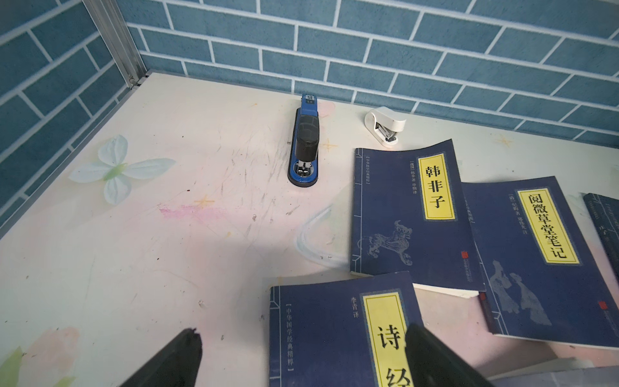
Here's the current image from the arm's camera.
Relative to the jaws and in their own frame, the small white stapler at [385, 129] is 5 inches right, 1 inch up and 11 inches forward.
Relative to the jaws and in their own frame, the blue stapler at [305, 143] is 0 inches right, 1 inch up and 7 inches forward.
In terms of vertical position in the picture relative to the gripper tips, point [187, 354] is further down.
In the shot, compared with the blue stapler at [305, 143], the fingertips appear lower.
